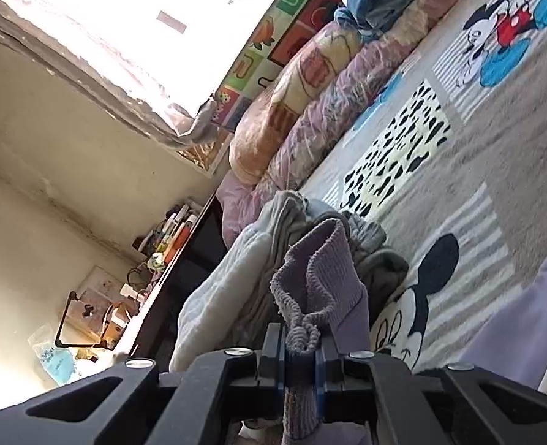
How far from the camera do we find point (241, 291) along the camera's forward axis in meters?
0.459

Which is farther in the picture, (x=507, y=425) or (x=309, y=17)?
(x=309, y=17)

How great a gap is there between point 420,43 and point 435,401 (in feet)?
3.551

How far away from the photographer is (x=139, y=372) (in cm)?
8.3

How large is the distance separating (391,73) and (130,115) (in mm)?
1066

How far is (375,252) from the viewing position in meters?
0.448

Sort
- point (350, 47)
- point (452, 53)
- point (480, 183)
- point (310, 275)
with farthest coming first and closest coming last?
point (350, 47), point (452, 53), point (480, 183), point (310, 275)

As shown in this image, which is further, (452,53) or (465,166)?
(452,53)

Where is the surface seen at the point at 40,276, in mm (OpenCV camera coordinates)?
(-1105, 252, 1954)

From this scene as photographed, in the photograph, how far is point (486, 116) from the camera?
45.6cm

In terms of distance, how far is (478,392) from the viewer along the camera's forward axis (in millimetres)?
72

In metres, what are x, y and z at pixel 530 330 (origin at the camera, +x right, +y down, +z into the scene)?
(0.148, 0.063, 0.231)

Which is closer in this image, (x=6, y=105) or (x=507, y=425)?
(x=507, y=425)

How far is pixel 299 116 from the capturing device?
1300 millimetres

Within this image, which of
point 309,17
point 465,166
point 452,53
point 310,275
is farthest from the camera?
point 309,17

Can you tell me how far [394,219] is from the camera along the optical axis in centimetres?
53.8

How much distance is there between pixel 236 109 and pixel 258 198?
1.527ft

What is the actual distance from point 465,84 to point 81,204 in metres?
2.084

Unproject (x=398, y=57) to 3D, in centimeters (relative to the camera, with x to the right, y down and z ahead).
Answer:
(29.9, -40.1, 103.0)

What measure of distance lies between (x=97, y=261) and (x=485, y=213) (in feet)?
7.067

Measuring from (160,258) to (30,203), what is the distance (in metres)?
0.978

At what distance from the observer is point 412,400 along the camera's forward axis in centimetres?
7.2

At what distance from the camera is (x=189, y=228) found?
1812mm
